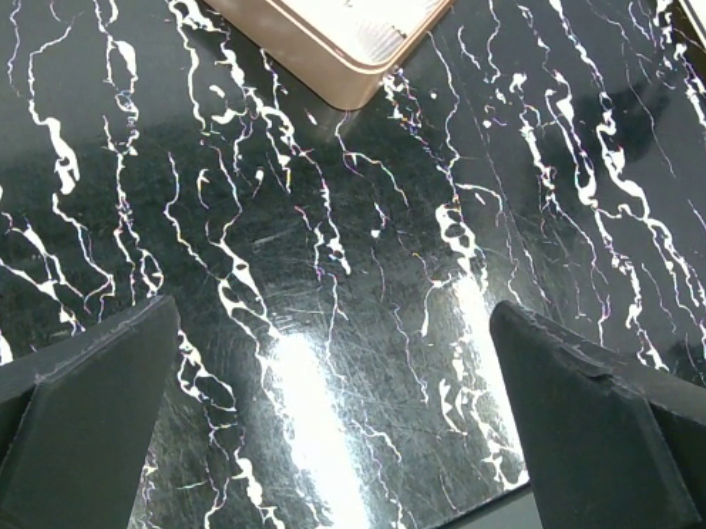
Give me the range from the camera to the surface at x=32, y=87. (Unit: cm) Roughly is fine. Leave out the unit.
35
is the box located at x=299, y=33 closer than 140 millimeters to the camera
no
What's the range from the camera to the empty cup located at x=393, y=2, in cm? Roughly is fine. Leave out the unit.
40
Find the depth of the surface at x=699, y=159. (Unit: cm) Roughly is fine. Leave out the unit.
50
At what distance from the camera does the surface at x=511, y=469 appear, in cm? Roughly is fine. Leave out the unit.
39
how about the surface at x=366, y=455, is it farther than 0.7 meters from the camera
no
